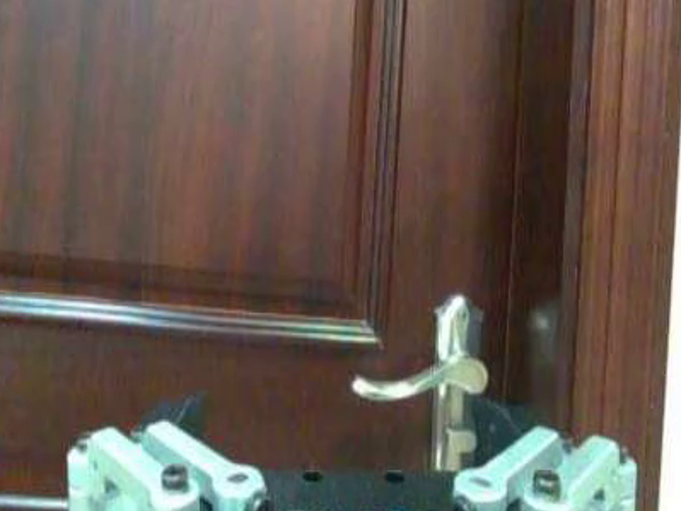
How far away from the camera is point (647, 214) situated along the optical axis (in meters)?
0.421

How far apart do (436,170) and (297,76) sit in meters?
0.144

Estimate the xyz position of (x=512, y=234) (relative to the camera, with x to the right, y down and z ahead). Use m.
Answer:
(0.157, -0.015, 0.517)

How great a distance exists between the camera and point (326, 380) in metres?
0.510

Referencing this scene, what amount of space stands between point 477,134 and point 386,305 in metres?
0.145

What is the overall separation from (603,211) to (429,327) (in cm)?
16.9

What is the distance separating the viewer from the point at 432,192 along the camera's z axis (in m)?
0.520

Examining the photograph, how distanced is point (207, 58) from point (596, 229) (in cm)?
34.5

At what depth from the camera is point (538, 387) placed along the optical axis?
47.1 cm

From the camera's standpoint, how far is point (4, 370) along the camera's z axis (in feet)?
1.592

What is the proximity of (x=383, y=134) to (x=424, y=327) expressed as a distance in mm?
140

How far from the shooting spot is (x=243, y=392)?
1.643 ft

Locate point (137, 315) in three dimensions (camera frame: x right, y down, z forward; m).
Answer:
(-0.181, 0.039, 0.489)

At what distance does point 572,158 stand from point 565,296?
8.1 cm

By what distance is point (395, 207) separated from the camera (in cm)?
51.9

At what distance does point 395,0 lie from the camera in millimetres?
510

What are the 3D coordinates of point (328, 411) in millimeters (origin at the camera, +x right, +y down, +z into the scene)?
(-11, 105, 511)

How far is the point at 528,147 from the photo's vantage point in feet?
1.643
